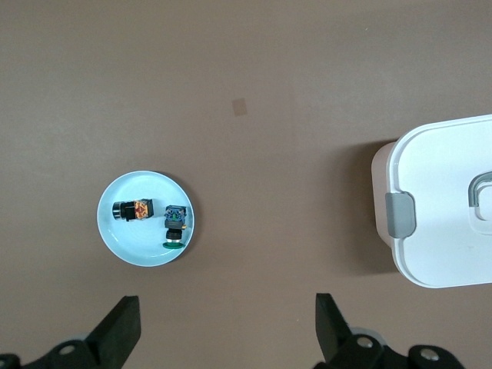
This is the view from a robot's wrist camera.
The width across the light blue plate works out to 18.5 centimeters.
